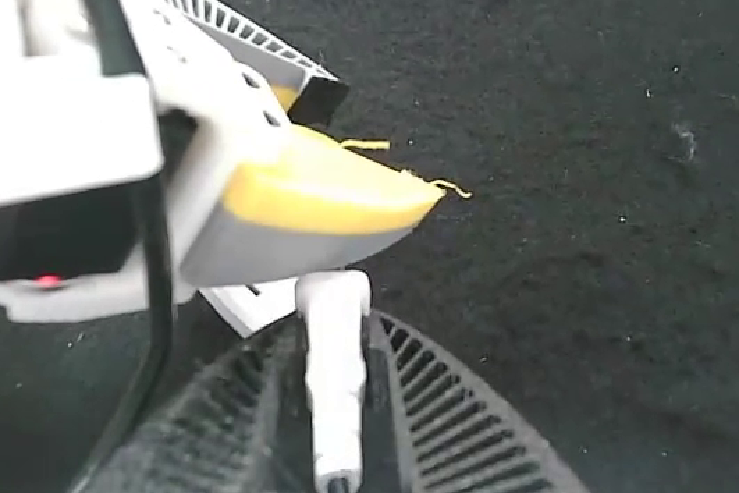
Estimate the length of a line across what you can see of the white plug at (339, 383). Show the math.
Physical size ≈ 1.1 cm
Endpoints: (306, 383), (365, 383)
Size in pixels = 365 - 306 = 59 px
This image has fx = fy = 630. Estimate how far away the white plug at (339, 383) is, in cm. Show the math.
Distance = focal length × physical size / size in pixels = 630 × 1.1 / 59 = 11.7 cm
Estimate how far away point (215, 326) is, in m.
0.197
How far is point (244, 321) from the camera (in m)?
0.189
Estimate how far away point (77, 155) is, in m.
0.080
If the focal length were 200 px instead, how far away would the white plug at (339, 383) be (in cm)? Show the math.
Distance = focal length × physical size / size in pixels = 200 × 1.1 / 59 = 3.7 cm
